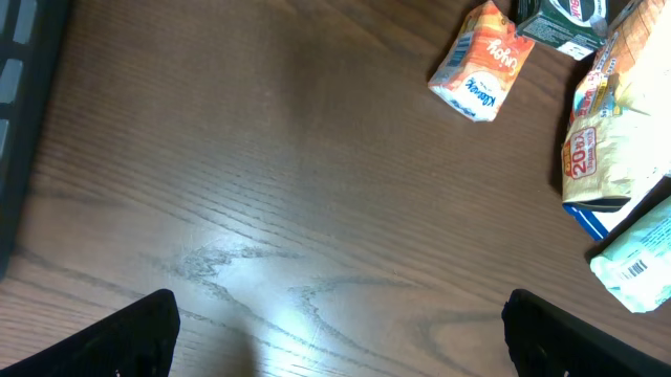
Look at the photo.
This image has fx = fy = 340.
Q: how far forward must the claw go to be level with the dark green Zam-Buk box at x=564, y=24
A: 19.4 centimeters more.
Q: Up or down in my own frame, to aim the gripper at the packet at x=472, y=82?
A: In gripper coordinates, the vertical direction toward the packet at x=472, y=82 is up.
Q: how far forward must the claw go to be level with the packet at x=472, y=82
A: 18.4 centimeters more.
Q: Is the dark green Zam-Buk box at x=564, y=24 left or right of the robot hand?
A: My answer: right.
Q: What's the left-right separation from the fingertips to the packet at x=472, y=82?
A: Just about 9.7 centimeters right.
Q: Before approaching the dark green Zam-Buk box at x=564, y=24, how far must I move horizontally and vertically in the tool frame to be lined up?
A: Move the gripper 16.0 centimeters right and 7.2 centimeters up.
